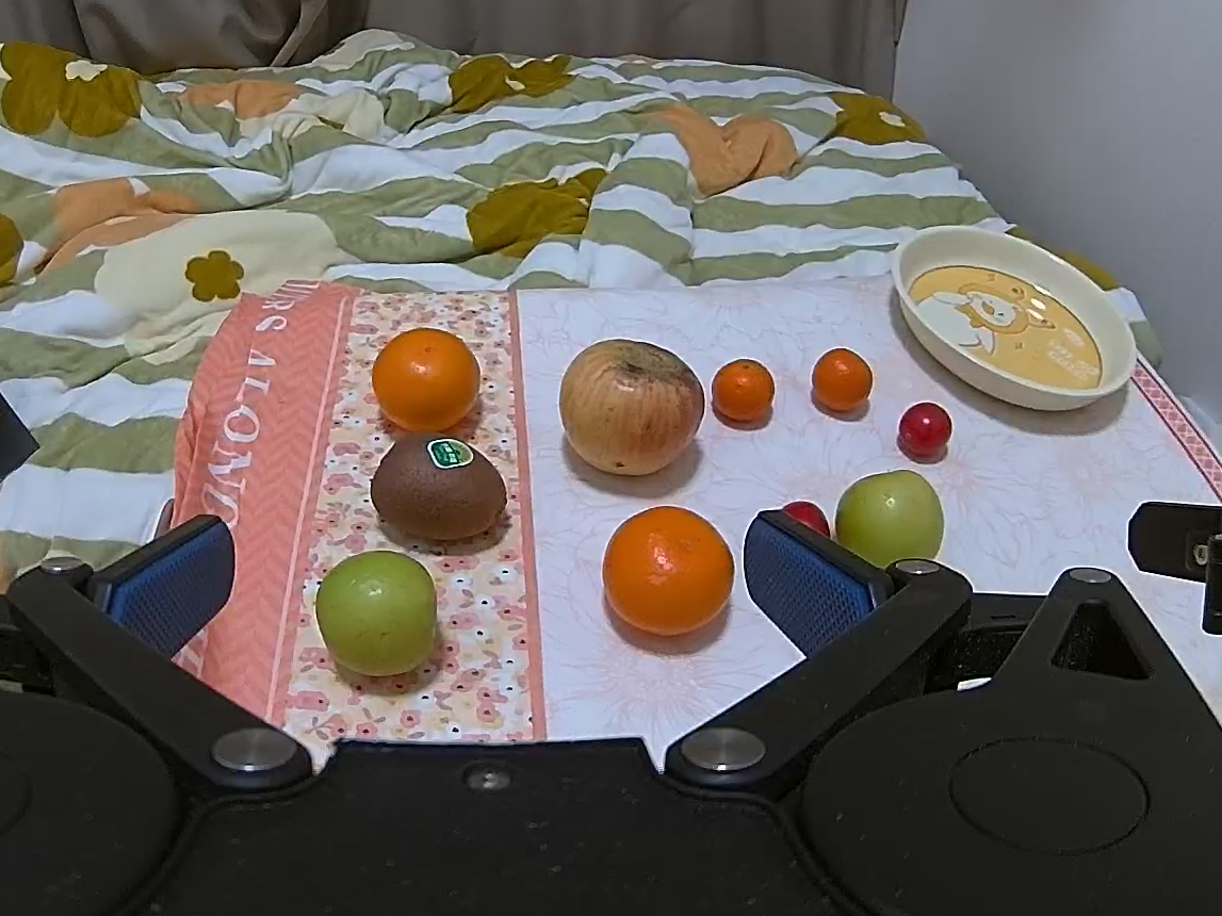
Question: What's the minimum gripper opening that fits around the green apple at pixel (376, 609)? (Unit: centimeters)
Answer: 4.9 cm

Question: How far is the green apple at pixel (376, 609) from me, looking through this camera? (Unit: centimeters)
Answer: 29.9 cm

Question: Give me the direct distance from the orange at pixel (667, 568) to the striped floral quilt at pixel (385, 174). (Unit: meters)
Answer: 0.806 m

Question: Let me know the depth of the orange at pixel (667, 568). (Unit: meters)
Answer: 0.316 m

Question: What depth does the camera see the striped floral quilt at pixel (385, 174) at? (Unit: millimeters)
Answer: 1028 mm

